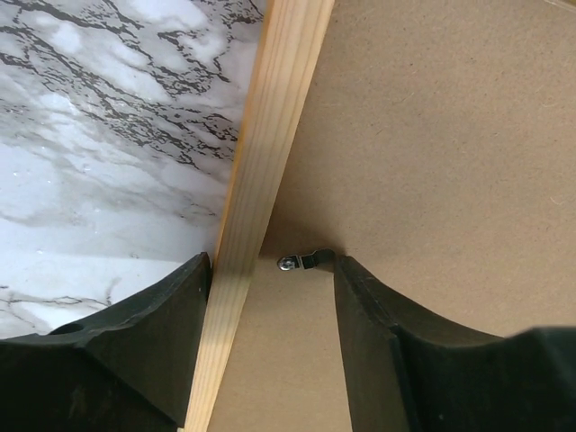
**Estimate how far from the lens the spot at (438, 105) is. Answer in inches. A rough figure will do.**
5 in

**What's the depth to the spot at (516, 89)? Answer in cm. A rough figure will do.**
12 cm

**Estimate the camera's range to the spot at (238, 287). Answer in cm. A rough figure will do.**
14 cm

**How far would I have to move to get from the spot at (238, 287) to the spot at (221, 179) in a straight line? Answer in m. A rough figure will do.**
0.04 m

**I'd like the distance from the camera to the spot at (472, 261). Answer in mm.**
161 mm

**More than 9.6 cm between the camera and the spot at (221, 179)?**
yep

